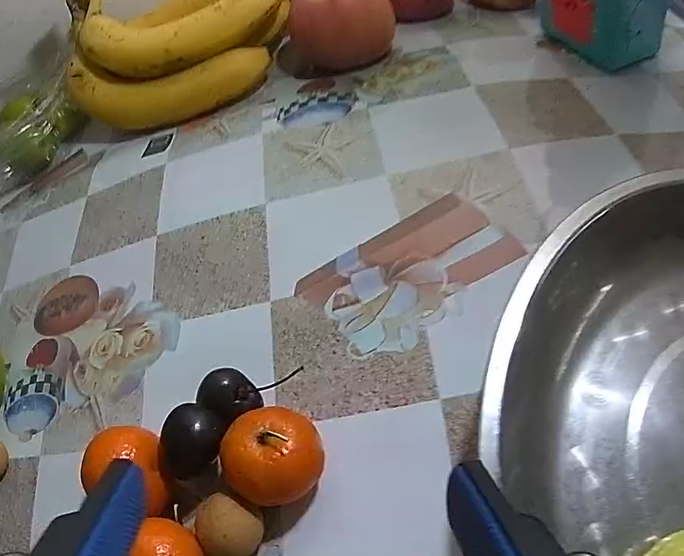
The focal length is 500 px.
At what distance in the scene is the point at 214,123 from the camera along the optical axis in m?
0.318

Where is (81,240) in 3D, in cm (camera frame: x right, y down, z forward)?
(-16.6, -2.8, 28.7)

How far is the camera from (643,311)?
0.181 m

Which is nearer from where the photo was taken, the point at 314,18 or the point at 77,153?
the point at 314,18

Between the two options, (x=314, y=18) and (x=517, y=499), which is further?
(x=314, y=18)

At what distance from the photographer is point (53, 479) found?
0.197 metres

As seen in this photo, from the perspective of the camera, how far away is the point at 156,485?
6.41 inches

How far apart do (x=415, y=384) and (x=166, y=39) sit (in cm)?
27.6

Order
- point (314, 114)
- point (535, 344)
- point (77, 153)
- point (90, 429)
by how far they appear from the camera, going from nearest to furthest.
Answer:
1. point (535, 344)
2. point (90, 429)
3. point (314, 114)
4. point (77, 153)

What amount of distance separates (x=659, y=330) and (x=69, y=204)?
36.0cm

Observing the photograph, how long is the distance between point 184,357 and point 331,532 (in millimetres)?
106

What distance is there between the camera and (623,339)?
0.177 metres

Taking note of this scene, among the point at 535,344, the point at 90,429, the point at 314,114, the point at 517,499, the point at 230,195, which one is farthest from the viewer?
the point at 314,114

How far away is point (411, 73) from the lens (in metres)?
0.301

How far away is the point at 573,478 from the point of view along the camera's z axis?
15.2 cm

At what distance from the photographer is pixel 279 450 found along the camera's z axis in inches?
6.12

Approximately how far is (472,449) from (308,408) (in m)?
0.067

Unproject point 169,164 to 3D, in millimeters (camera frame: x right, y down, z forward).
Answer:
(-109, -76, 301)

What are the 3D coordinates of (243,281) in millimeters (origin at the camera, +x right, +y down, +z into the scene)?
(-48, 1, 237)

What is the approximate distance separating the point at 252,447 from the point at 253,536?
3.3 centimetres

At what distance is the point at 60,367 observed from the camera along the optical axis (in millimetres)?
235

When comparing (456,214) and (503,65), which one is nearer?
(456,214)

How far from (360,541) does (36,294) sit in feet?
0.814
